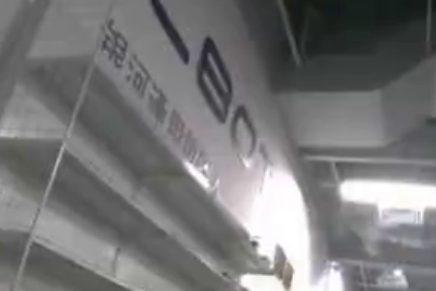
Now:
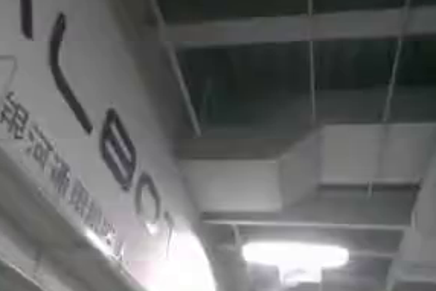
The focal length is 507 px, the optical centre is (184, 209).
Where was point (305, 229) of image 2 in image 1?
[410, 167]
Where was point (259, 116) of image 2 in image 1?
[366, 44]
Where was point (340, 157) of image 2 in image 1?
out of view
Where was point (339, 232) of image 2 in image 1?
out of view
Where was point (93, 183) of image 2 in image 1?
[190, 114]
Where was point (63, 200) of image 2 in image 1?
[161, 129]
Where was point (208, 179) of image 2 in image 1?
[305, 112]
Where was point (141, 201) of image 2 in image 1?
[236, 134]
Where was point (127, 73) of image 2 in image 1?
[226, 0]
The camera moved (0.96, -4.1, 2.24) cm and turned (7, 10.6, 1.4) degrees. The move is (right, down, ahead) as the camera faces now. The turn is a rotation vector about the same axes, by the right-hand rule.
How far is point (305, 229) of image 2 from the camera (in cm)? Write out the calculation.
In image 1: (410, 167)
Lens distortion: small
Without the rotation = (410, 167) rotated by (-7, -10.6, -1.4) degrees = (304, 226)
Shift in y = 226 - 229 = -3 px, too small to triangulate
Depth by eye ≈ 692.2 cm
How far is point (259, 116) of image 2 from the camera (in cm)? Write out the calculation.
In image 1: (366, 44)
Lens distortion: small
Without the rotation = (366, 44) rotated by (-7, -10.6, -1.4) degrees = (259, 113)
Shift in y = 113 - 116 = -3 px, too small to triangulate
Depth by eye ≈ 537.9 cm
